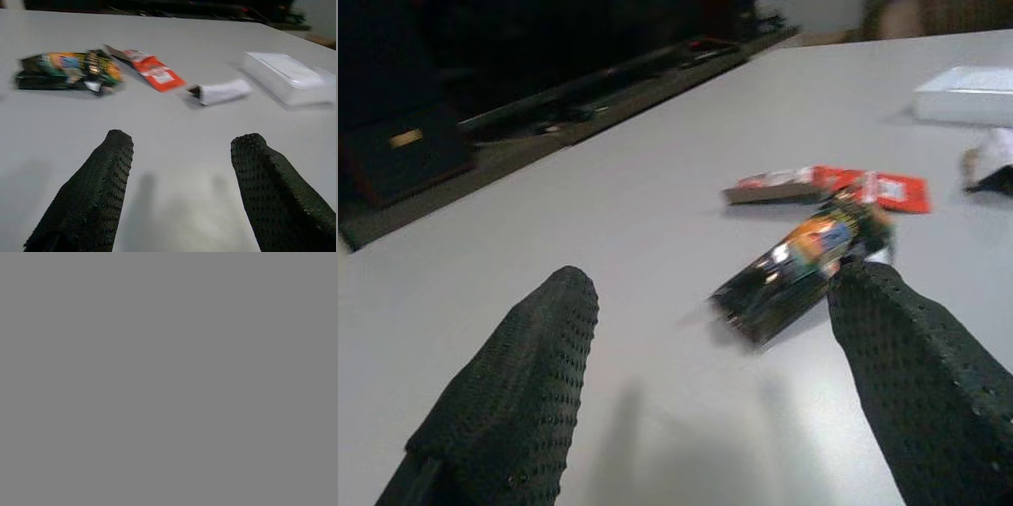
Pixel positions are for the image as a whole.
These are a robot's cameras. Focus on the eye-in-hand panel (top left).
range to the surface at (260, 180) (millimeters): 75
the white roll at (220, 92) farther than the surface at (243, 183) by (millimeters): 186
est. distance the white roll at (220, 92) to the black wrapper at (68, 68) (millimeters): 188
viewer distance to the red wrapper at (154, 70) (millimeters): 319
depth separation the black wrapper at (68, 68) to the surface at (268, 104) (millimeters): 61
